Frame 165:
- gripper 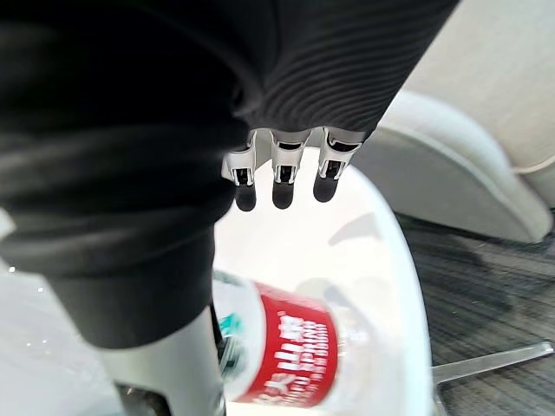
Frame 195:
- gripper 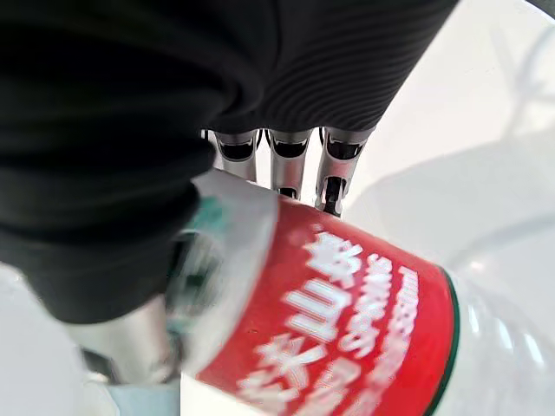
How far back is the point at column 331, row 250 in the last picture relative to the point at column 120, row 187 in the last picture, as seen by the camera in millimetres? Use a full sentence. Subtracting the depth of the point at column 120, row 187 in the last picture from that of the point at column 331, row 250 in the last picture gives 39 mm.
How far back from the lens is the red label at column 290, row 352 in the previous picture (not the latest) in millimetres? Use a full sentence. The red label at column 290, row 352 in the previous picture (not the latest) has a depth from the camera of 123 mm.
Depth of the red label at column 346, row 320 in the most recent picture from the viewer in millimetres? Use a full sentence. The red label at column 346, row 320 in the most recent picture is at a depth of 76 mm.
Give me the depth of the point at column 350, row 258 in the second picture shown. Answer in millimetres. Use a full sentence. The depth at the point at column 350, row 258 in the second picture shown is 85 mm.
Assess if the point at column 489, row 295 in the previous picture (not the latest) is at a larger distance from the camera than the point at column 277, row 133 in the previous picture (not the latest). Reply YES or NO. YES
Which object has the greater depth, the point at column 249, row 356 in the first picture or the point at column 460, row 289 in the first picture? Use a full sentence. As for the point at column 249, row 356 in the first picture and the point at column 460, row 289 in the first picture, the farther away is the point at column 460, row 289 in the first picture.
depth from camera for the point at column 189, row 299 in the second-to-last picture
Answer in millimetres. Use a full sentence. Relative to the camera, the point at column 189, row 299 in the second-to-last picture sits at a depth of 63 mm.
